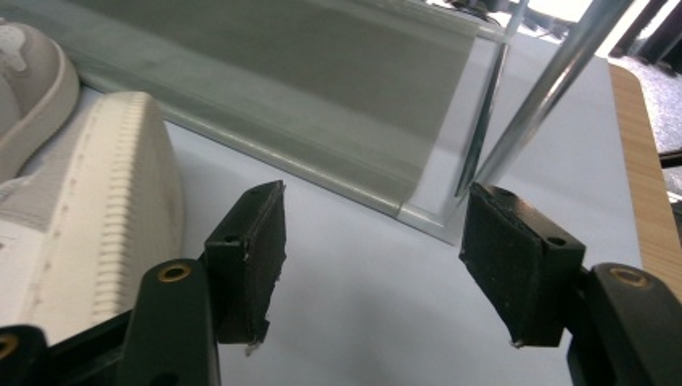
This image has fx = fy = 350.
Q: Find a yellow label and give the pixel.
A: The camera can't see the yellow label from here.
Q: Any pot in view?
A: no
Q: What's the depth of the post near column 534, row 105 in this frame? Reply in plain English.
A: Estimated at 12.3cm.
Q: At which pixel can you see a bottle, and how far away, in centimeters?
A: I can't spot any bottle.
